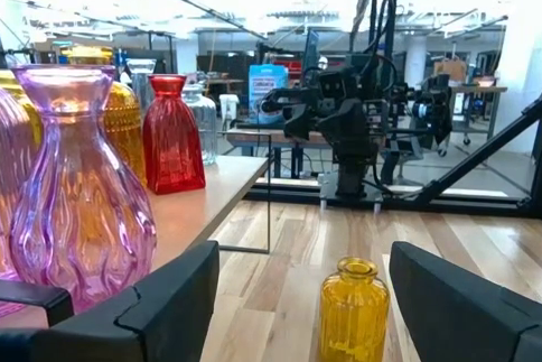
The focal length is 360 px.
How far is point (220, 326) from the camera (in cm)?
38.8
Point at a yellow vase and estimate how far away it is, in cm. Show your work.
Position in the image: (355, 293)
Opposite edges: (321, 316), (387, 318)
Span in the image = sqrt((387 - 321)**2 + (318 - 316)**2) = 66 px
Physical span ~ 5.8 cm
Distance = focal length * physical span / span in the image = 360 * 5.8 / 66 = 31.6 cm
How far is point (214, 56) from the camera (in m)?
5.14
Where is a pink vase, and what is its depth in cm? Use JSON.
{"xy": [84, 224], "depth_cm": 15.3}
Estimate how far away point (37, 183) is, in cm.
15.0
